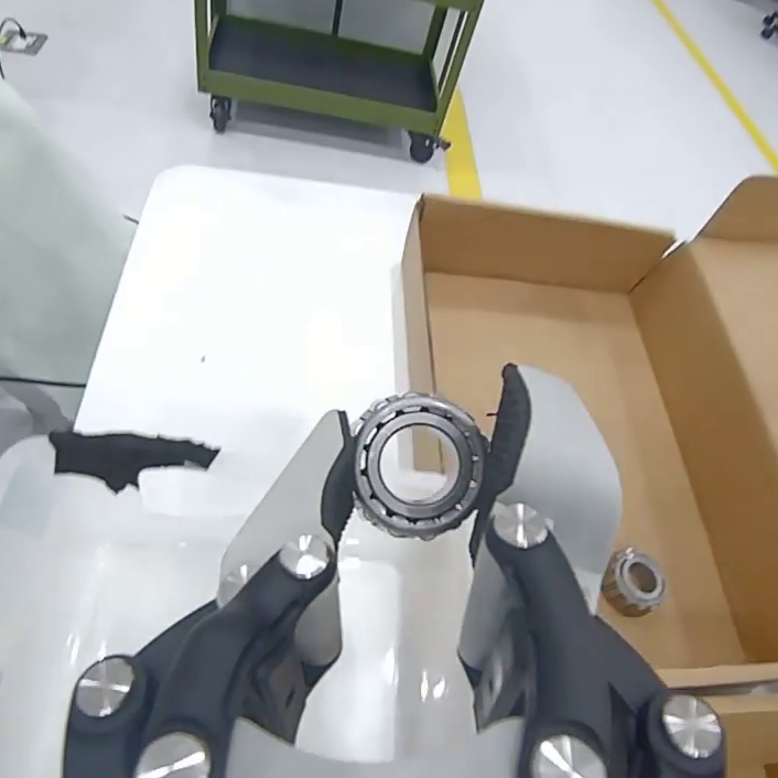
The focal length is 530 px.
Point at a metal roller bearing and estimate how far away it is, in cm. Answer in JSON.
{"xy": [449, 508], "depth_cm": 12.4}
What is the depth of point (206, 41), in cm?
123.2
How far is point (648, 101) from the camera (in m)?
2.021
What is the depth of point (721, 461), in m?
0.348
